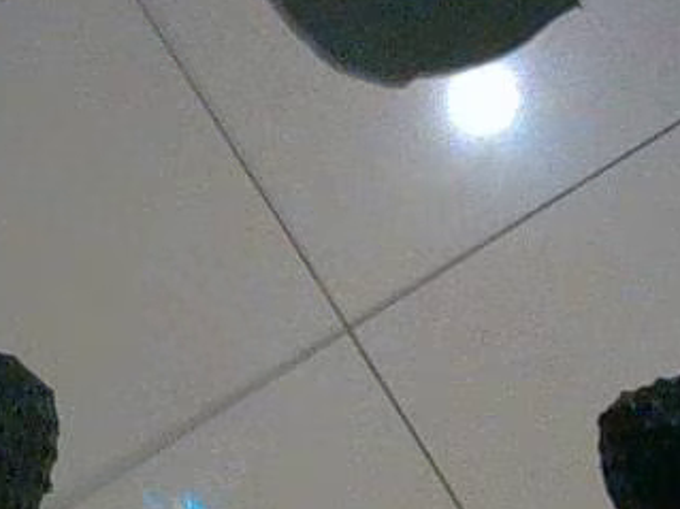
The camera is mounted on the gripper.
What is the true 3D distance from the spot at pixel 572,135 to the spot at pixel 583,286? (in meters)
0.120
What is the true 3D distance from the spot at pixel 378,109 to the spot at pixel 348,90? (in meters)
0.027
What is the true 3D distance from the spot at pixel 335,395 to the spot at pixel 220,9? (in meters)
0.312
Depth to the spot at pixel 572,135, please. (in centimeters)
69.4
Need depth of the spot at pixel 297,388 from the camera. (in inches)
24.9
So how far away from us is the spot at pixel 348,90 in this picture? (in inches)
26.8
